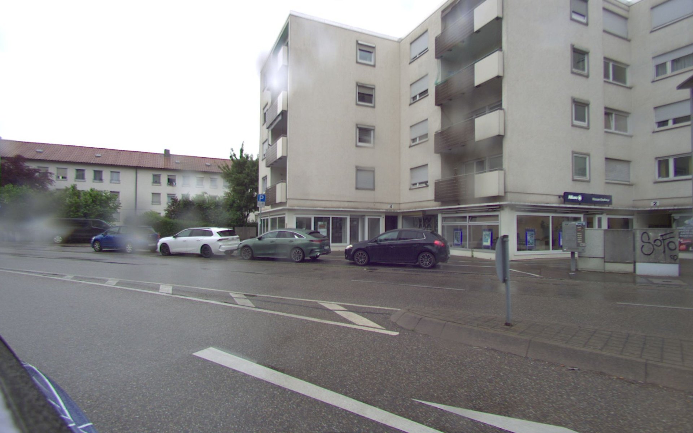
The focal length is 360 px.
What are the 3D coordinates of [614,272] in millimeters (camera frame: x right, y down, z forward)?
(9212, 1872, 12153)

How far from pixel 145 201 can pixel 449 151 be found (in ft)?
143

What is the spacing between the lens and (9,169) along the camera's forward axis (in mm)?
36610

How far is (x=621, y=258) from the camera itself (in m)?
12.1

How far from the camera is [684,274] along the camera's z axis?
11.2 m

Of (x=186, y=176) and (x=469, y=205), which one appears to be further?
(x=186, y=176)

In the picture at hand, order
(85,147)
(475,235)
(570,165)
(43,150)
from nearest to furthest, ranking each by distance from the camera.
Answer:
(570,165) → (475,235) → (43,150) → (85,147)

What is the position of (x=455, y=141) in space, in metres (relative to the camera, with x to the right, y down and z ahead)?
(6.15, -3.88, 19.42)

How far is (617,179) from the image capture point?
20.1 m

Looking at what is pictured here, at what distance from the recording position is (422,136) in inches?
923

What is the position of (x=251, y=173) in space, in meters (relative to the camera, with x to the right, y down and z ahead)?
(-8.78, -3.96, 35.39)

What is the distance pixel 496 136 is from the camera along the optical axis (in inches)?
702

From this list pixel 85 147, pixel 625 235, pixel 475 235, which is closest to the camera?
pixel 625 235

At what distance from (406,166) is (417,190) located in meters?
2.15

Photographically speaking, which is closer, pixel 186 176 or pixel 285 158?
pixel 285 158

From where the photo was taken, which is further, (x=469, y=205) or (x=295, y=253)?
(x=469, y=205)

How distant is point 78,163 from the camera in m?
46.2

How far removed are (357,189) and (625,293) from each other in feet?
49.1

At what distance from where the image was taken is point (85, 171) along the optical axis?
153 feet

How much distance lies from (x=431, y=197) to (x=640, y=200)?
459 inches

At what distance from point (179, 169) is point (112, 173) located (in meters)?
8.25

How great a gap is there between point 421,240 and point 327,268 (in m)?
3.84

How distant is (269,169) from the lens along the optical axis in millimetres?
26570
